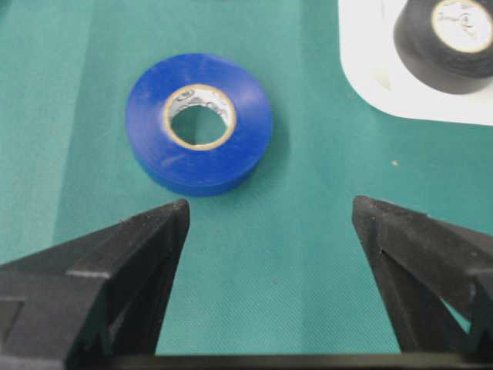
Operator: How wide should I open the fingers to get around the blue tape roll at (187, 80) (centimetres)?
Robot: ~7.5 cm
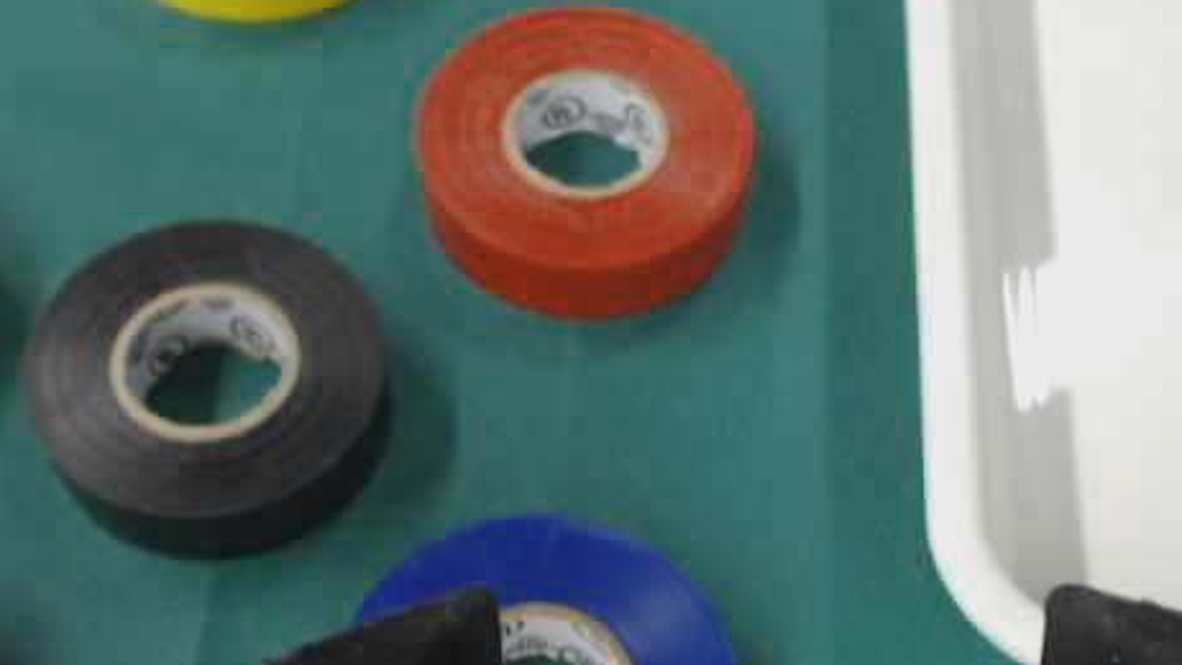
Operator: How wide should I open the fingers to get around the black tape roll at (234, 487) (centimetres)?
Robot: ~6.9 cm
